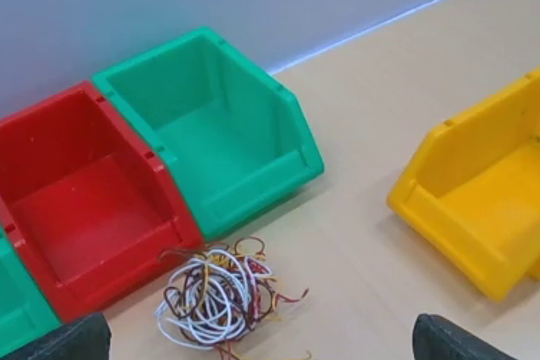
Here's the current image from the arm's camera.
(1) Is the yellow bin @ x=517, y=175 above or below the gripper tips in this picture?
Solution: above
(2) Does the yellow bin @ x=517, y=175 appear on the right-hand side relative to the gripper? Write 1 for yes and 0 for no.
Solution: 1
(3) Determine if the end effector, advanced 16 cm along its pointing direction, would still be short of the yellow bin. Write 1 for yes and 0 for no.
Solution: 1
